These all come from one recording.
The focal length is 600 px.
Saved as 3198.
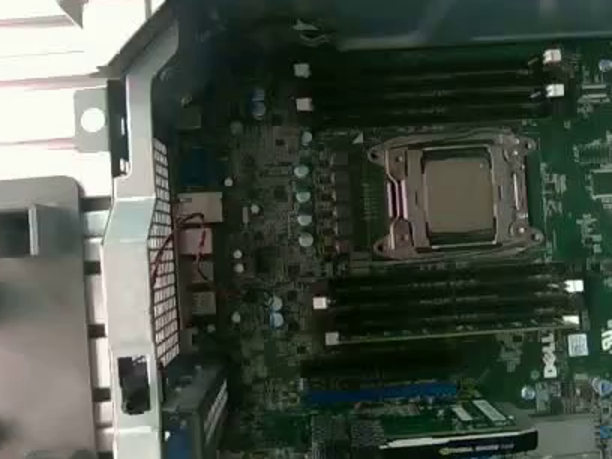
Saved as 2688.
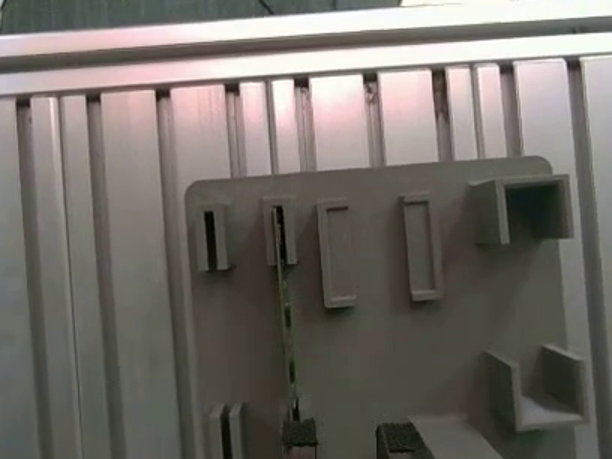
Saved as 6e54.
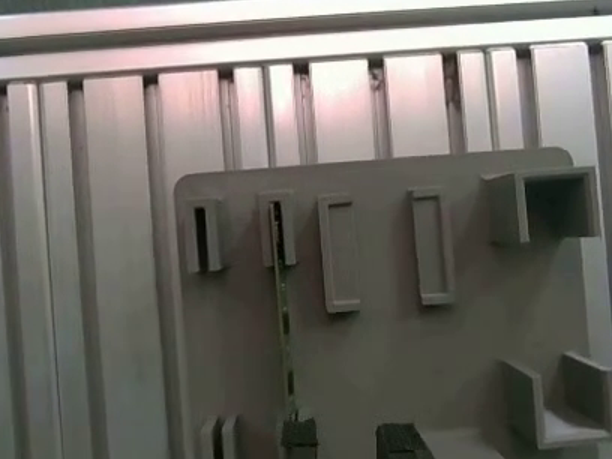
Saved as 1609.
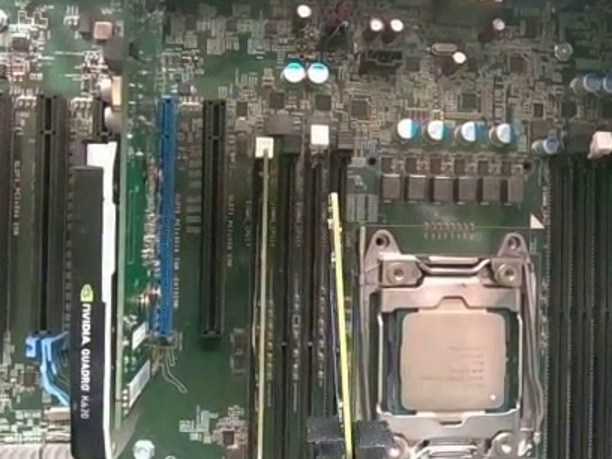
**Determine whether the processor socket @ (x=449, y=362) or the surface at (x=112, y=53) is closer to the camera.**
The surface at (x=112, y=53)

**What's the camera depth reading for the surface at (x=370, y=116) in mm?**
241 mm

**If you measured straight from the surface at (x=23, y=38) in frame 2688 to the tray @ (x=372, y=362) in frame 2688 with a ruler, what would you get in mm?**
269 mm

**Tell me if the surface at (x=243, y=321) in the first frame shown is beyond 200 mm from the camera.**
Yep

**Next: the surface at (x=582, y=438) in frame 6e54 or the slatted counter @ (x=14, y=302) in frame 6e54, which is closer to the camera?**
The surface at (x=582, y=438) in frame 6e54

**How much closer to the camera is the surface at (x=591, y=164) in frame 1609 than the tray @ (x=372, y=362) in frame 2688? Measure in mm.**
85 mm

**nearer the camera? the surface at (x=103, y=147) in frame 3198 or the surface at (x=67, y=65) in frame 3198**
The surface at (x=103, y=147) in frame 3198

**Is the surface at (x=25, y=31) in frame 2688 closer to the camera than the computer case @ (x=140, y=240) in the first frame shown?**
Nope

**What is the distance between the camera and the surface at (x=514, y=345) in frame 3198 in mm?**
359 mm

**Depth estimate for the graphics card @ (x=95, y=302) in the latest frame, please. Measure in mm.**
163 mm

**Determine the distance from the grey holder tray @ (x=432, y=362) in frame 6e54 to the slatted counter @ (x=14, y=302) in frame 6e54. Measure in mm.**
219 mm

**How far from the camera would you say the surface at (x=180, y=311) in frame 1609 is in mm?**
234 mm

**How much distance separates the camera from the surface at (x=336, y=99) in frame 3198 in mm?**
358 mm

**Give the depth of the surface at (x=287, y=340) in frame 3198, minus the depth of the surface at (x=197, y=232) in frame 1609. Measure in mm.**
123 mm

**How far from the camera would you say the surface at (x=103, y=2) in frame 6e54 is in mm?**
1146 mm

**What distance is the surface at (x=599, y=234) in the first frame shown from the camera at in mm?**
360 mm

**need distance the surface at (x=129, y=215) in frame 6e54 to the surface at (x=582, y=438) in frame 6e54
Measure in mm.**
243 mm

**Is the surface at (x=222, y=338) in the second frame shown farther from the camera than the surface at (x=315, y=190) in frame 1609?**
Yep

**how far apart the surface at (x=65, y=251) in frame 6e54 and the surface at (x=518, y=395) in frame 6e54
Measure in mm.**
238 mm

